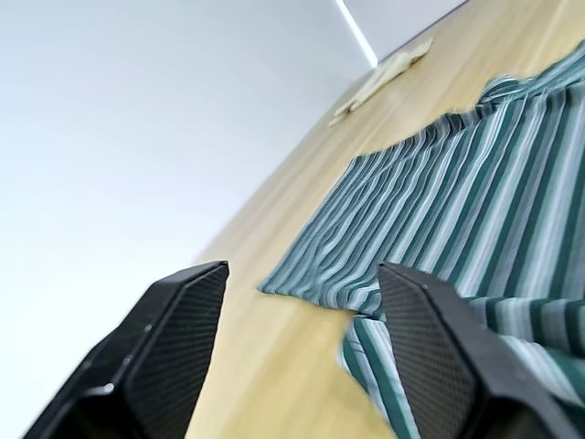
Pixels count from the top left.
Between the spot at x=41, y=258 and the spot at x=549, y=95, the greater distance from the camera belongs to the spot at x=41, y=258.
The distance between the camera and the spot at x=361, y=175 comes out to 16.5 inches.
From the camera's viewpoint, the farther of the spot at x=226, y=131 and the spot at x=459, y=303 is the spot at x=226, y=131.
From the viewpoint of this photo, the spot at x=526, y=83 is 10.9 inches away.
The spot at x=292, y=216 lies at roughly 20.7 inches from the camera.
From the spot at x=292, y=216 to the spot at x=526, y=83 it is 14.4 inches.
